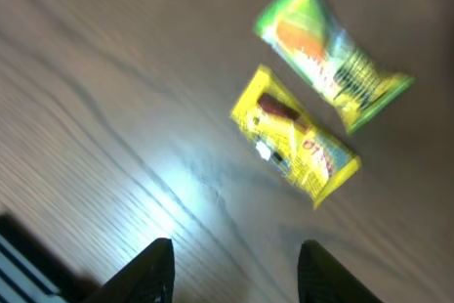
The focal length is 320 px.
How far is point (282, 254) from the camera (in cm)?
27.9
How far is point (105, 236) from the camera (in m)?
0.309
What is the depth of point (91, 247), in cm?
31.2
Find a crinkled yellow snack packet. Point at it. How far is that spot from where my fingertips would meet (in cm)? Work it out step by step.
Where the fingertips would meet: pixel (230, 255), depth ≈ 9.5 cm
Crinkled yellow snack packet: pixel (316, 163), depth ≈ 25.1 cm
Forward = object depth - fingertip depth = 25.1 - 9.5 = 15.6 cm
Right of the fingertips ≈ 6.7 cm
Down from the fingertips ≈ -1.8 cm
Straight-line distance = √(forward² + right² + down²) = √(15.6² + 6.7² + (-1.8)²) = 17.1 cm
